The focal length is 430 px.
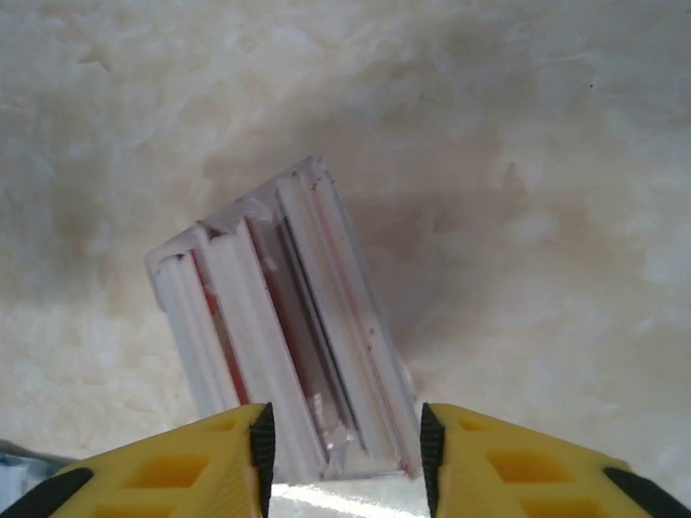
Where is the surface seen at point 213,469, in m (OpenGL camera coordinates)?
(-0.020, -0.031, -0.064)

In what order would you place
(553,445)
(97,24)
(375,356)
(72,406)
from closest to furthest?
(553,445)
(375,356)
(97,24)
(72,406)

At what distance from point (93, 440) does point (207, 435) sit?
0.25 m

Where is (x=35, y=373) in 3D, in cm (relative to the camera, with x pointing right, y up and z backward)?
(-21.1, -7.5, -28.5)

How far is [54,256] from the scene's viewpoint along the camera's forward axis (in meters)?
0.27

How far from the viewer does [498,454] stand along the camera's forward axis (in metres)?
0.07

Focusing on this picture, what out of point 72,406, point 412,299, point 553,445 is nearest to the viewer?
point 553,445

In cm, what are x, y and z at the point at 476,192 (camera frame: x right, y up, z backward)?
(5.4, 2.9, -17.4)

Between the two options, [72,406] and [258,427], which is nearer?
[258,427]

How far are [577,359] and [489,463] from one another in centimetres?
11.9

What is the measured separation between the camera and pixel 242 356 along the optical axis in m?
0.14

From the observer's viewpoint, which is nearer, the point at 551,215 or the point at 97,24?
the point at 551,215

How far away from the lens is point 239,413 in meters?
0.08

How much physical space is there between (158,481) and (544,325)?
0.487 ft

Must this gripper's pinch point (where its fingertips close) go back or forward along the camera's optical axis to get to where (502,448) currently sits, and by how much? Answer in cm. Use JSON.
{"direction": "back", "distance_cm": 2.4}

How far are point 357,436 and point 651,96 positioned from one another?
15.5 centimetres

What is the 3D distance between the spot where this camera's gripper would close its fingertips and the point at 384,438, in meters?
0.03

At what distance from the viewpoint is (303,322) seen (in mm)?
131

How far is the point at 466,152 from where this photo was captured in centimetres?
17.5

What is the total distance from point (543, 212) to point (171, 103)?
0.20m

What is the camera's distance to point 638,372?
15.8 cm

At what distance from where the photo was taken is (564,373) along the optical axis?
6.57 inches

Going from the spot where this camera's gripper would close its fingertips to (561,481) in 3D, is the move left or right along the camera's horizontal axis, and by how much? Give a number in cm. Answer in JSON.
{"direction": "right", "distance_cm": 3.0}

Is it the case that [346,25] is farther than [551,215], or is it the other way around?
[346,25]

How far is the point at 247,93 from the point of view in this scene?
211 mm

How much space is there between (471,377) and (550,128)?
0.345ft

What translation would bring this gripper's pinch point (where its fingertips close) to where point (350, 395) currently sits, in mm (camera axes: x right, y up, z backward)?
(1, -2, -26)
